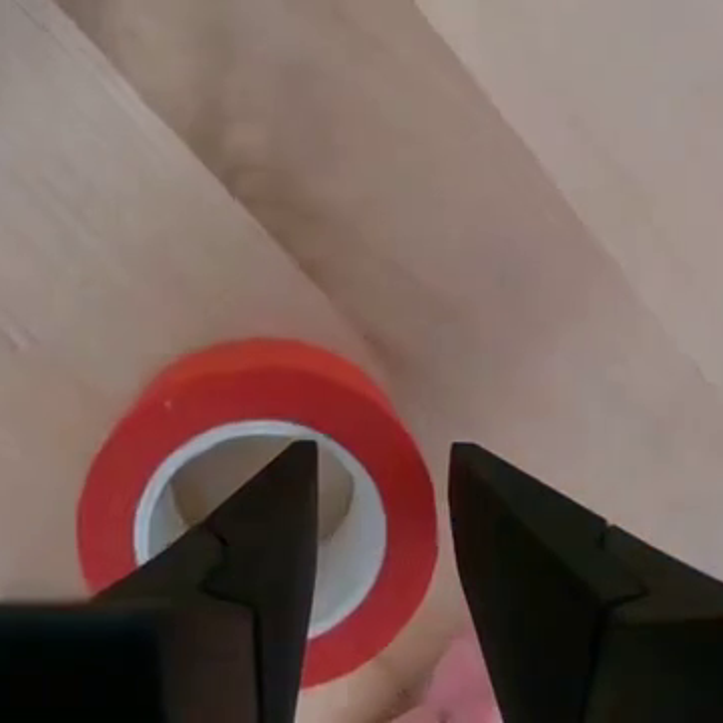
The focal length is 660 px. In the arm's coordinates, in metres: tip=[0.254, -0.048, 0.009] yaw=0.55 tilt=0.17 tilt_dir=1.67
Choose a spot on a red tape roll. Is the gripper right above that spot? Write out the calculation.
Red tape roll: at (123, 501)
Where the gripper would land: (390, 469)
Error right in the picture ≈ -0.045 m
Error up in the picture ≈ -0.005 m
Picture right, in the arm's axes = (cos(yaw), sin(yaw)) = (cos(0.55), sin(0.55)) = (0.853, 0.523)
Picture up, in the arm's axes = (-sin(yaw), cos(yaw)) = (-0.523, 0.853)
Move = error right × picture right + error up × picture up = -0.045 × (0.853, 0.523) + (-0.005) × (-0.523, 0.853) = (-0.036, -0.028) m
Goal = tip + move = (0.254, -0.048) + (-0.036, -0.028) = (0.218, -0.076) m
Length of the move = √((-0.036)² + (-0.028)²) = 0.046 m
Lined up (within 0.02 m)? 0.046 ≥ 0.02, so no
